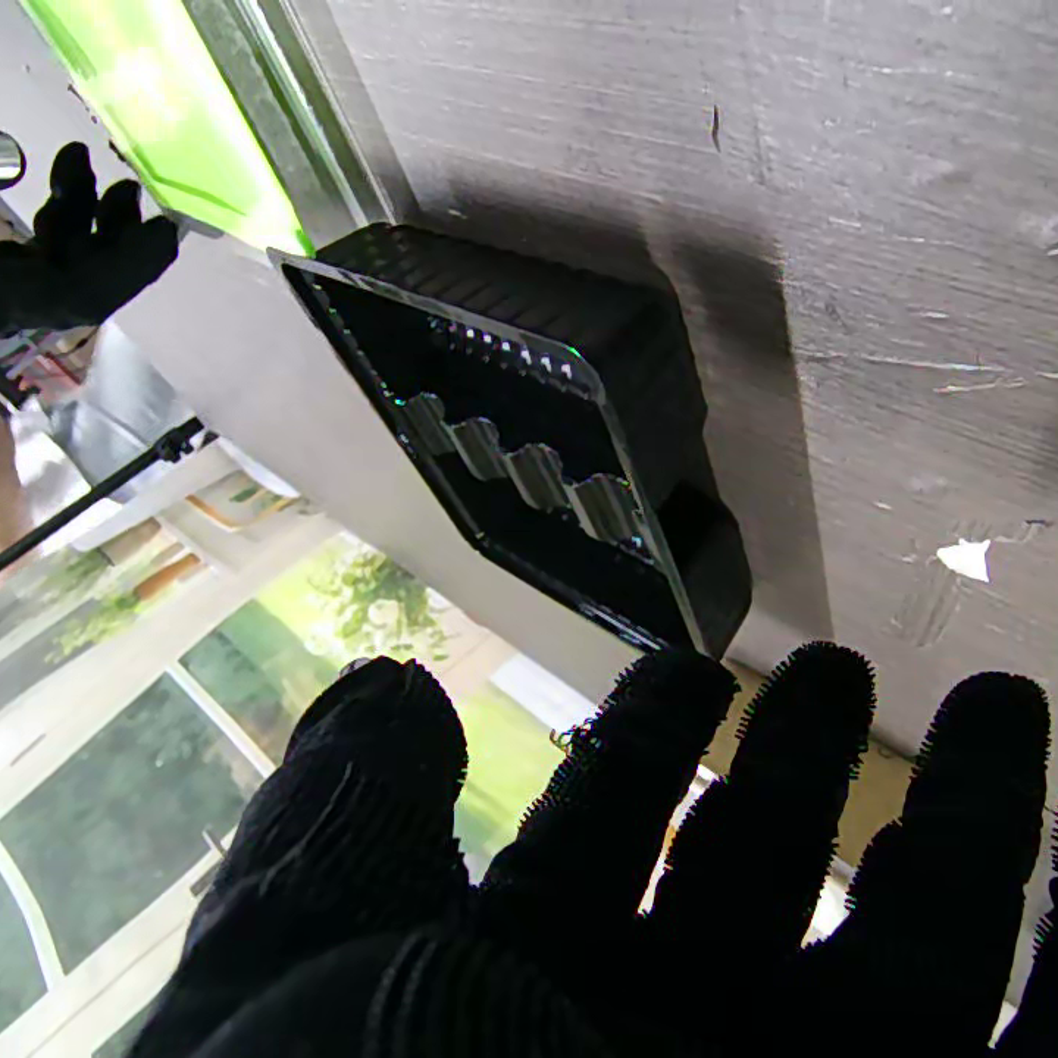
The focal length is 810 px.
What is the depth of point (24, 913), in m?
0.654
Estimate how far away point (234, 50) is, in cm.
25.0
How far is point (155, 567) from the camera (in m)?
0.933
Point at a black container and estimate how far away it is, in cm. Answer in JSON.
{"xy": [550, 332], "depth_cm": 17.5}
